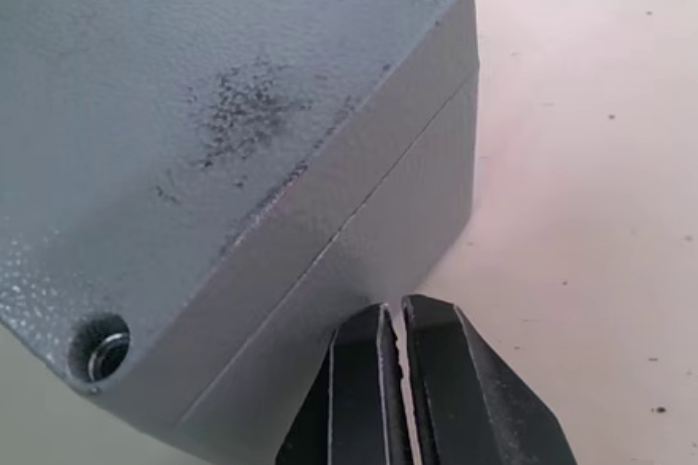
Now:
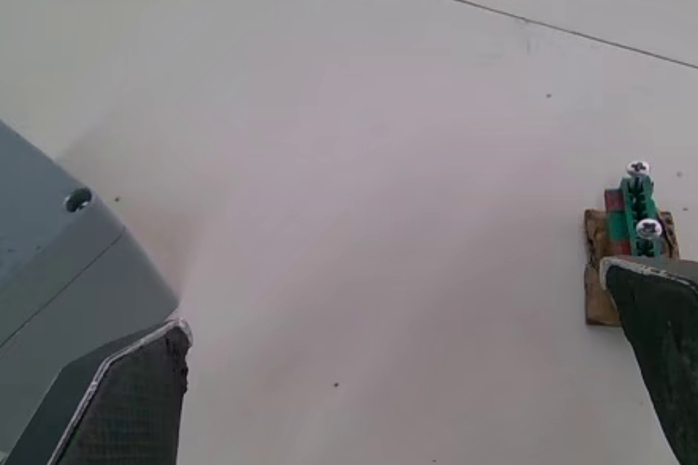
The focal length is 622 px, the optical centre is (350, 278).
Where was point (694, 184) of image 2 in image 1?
out of view
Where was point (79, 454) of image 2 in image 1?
on the gripper
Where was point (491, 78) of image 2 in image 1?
out of view
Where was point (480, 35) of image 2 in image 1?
out of view
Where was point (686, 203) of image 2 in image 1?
out of view
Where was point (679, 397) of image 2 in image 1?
on the gripper
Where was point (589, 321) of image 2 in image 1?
out of view
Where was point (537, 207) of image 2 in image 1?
out of view
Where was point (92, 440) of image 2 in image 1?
on the gripper
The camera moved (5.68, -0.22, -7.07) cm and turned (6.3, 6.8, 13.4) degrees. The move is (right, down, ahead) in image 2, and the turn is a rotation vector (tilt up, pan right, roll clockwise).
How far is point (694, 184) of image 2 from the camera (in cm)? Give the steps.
Same point in image 1: out of view, so can't triangulate
Depth ≈ 20.0 cm
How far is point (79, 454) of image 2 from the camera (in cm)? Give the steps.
Same point in image 1: it moves with the camera, so can't triangulate
Depth ≈ 6.5 cm
